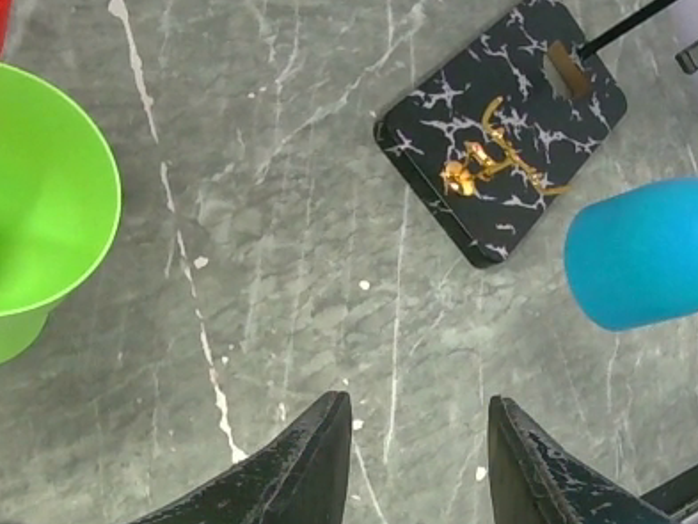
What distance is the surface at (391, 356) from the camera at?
47.7 cm
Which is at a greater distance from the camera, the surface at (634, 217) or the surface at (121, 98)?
the surface at (121, 98)
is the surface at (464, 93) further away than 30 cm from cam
yes
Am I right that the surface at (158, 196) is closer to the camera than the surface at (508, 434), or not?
no
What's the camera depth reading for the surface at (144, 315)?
40.6 cm
